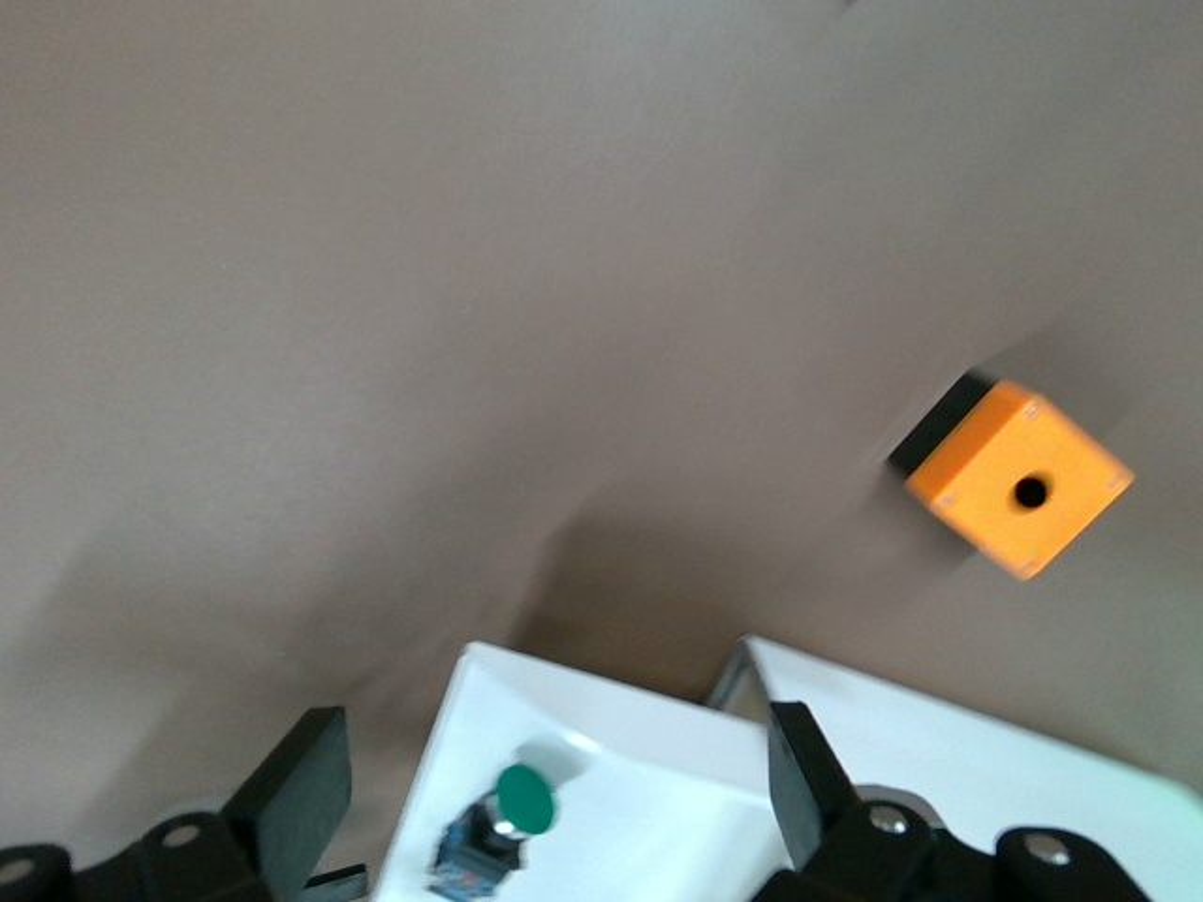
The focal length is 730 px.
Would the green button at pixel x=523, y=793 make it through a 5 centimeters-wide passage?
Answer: yes
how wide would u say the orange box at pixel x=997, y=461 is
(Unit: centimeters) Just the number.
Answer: 9.8
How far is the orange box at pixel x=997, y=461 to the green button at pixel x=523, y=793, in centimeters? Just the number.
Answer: 29.9
